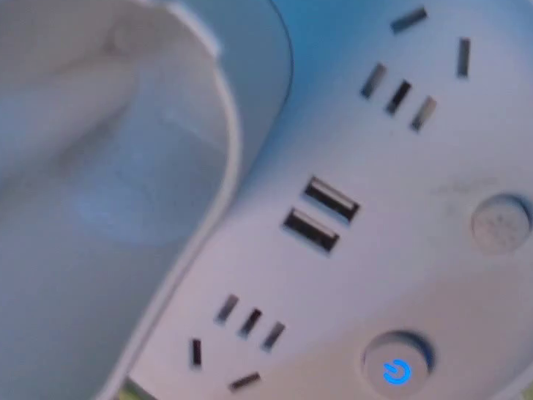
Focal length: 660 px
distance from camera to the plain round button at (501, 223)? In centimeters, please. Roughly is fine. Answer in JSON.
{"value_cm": 14}
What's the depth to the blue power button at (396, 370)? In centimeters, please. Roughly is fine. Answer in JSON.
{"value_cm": 15}
